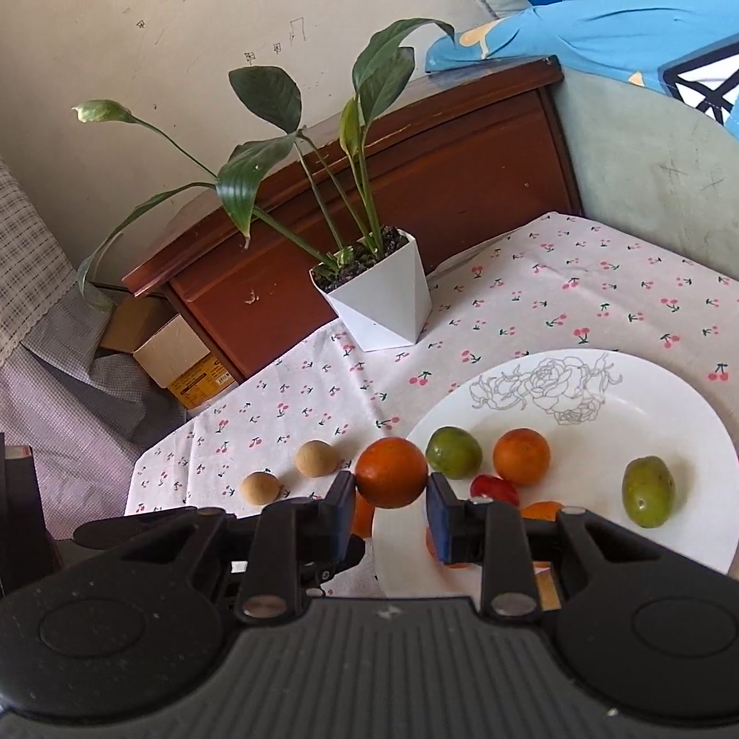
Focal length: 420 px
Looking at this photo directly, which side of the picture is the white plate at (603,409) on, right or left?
Right.
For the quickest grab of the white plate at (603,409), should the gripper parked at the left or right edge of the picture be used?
Right.
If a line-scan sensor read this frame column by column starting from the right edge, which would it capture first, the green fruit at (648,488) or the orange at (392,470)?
The green fruit.
